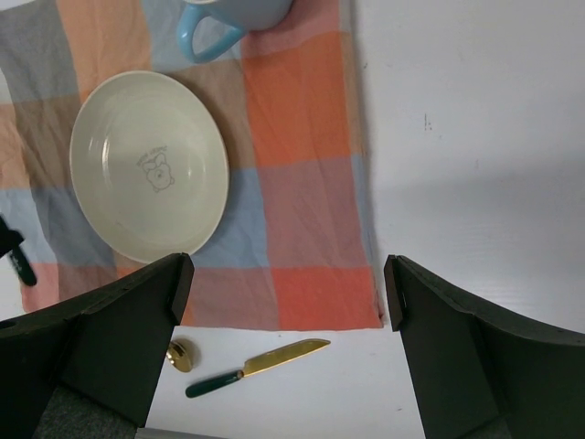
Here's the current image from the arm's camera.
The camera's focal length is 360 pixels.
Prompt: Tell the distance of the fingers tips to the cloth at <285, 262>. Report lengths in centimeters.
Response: Around 21.5 cm, I'd say.

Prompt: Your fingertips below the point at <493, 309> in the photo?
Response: Nope.

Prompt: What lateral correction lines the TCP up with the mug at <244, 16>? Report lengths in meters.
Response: It's 0.039 m to the left.

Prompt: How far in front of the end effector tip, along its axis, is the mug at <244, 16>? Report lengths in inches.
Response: Approximately 8.4 in.

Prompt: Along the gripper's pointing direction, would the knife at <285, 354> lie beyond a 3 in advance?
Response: nope

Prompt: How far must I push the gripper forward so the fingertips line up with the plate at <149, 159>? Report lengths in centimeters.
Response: It's 21.6 cm.

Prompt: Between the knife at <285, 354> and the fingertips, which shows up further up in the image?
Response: The fingertips are further up in the image.

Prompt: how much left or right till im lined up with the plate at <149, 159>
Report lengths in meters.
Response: Roughly 0.161 m to the left.

